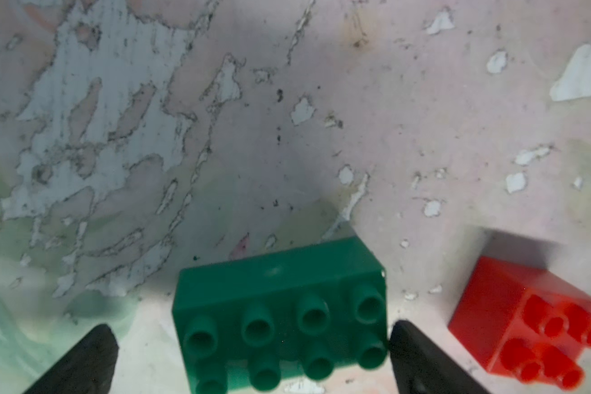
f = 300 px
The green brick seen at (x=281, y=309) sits 1.6 centimetres from the gripper's fingertips.
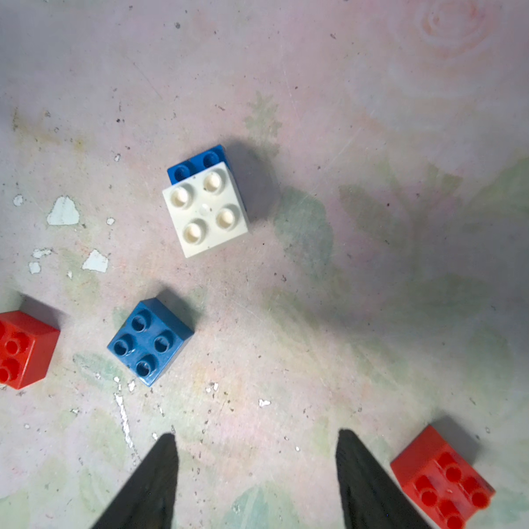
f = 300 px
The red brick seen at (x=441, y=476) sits 11.8 centimetres from the gripper's fingertips.
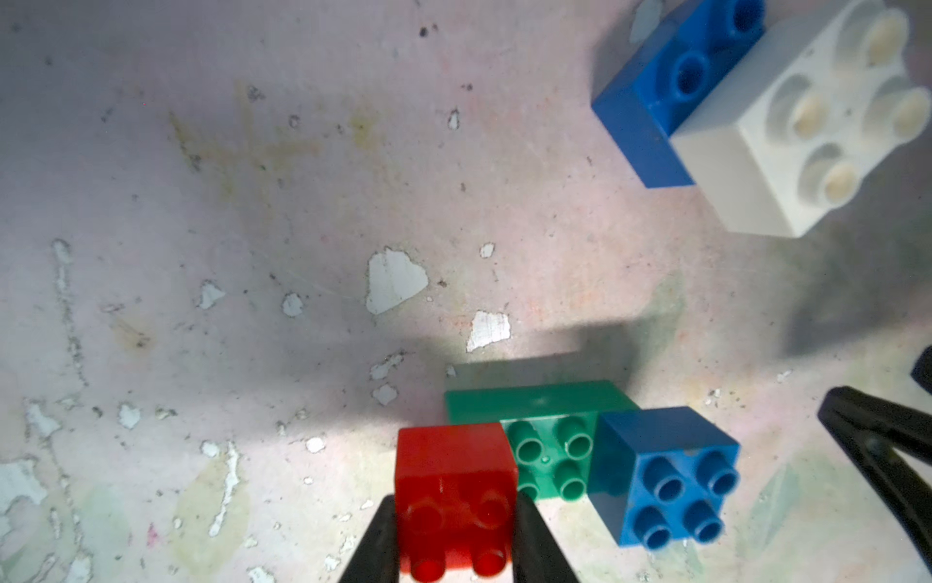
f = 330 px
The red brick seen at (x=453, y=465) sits 2.0 centimetres from the gripper's fingertips.
